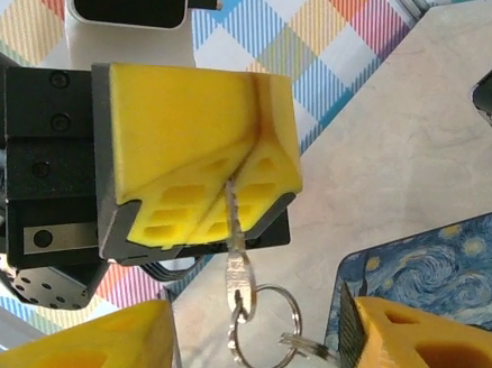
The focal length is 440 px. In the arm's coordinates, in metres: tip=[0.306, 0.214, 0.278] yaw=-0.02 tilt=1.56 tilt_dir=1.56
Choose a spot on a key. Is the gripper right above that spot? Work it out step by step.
Key: pixel (237, 278)
Where the gripper would land: below the picture
Offset right in the picture ≈ -0.002 m
Offset up in the picture ≈ 0.012 m
Picture right, in the arm's axes = (cos(yaw), sin(yaw)) = (cos(-0.02), sin(-0.02)) = (1.000, -0.020)
Picture up, in the arm's axes = (-sin(yaw), cos(yaw)) = (0.020, 1.000)
Move = offset right * picture right + offset up * picture up = -0.002 * (1.000, -0.020) + 0.012 * (0.020, 1.000) = (-0.002, 0.012) m
Target = tip + move = (0.306, 0.214) + (-0.002, 0.012) = (0.304, 0.226) m
Length of the move = sqrt((-0.002)^2 + 0.012^2) = 0.012 m
Lined up (within 0.02 m)? 0.012 < 0.02, so yes
